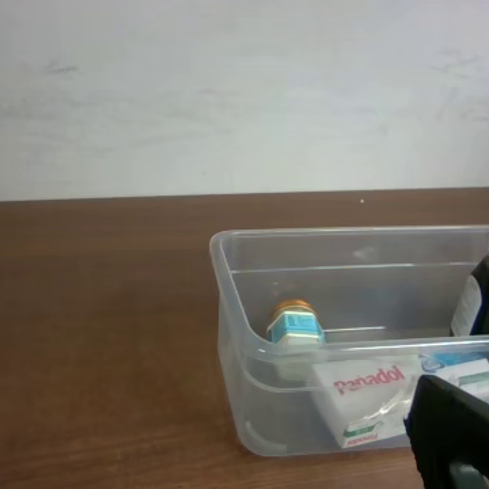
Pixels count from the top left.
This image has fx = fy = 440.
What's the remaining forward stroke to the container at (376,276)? 23.4 cm.
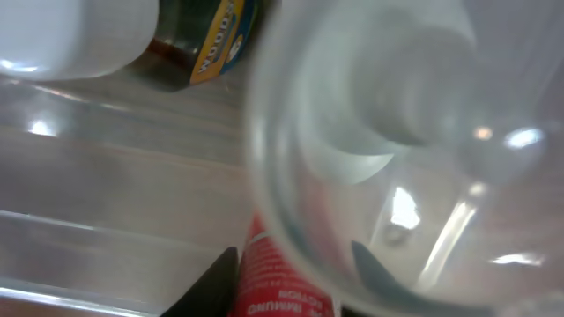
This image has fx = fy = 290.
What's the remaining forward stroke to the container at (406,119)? 8.6 cm.
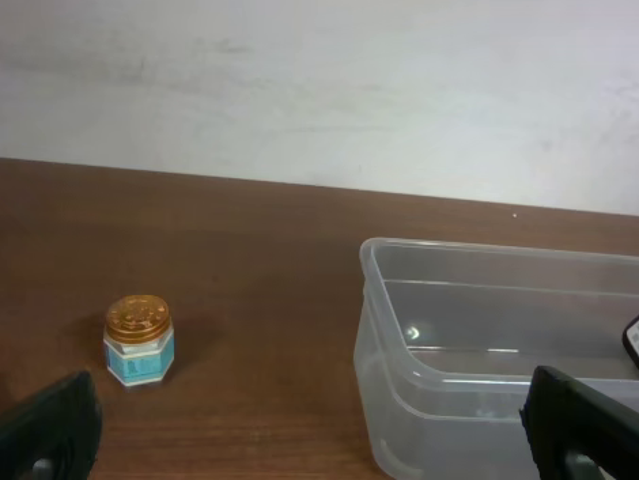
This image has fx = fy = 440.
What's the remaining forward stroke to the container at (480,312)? 21.7 cm.
